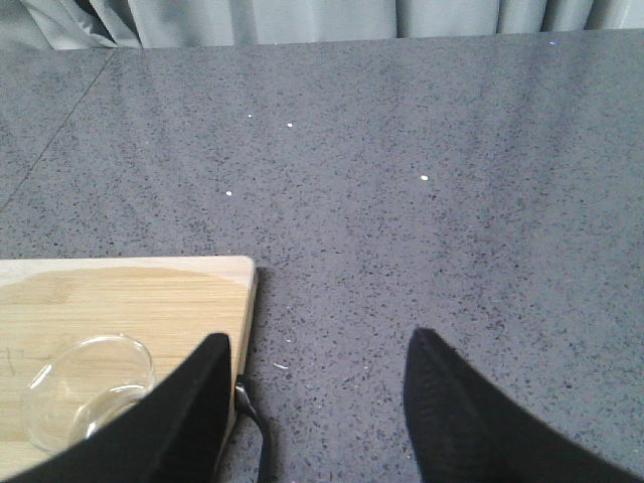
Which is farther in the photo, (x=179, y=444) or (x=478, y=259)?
(x=478, y=259)

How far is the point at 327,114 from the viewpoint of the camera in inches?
17.84

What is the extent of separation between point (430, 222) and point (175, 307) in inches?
7.05

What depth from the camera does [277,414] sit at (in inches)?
10.10

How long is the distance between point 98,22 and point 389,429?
53.7 cm

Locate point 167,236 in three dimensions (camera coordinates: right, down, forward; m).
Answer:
(-0.113, 0.004, 0.354)

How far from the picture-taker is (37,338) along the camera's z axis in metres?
0.278

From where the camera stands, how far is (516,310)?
0.293 m

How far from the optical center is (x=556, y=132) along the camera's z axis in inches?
16.21

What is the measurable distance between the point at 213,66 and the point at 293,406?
39.4cm

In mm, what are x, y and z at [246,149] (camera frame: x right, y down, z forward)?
(-68, -70, 421)

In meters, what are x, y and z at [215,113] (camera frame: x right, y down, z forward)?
(-0.103, -0.110, 0.464)

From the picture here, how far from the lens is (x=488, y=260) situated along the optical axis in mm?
321

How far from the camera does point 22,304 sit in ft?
0.970

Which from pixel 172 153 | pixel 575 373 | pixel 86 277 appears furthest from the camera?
pixel 172 153

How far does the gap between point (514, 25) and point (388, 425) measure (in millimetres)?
470

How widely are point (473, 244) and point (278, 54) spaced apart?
1.080ft

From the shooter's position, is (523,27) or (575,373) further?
(523,27)

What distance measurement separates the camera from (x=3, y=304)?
0.974 feet

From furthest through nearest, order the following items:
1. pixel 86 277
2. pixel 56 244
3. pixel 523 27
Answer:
1. pixel 523 27
2. pixel 56 244
3. pixel 86 277

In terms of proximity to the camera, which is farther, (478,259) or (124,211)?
(124,211)

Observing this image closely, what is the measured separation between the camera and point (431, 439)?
0.099 meters

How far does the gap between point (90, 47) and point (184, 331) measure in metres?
0.451
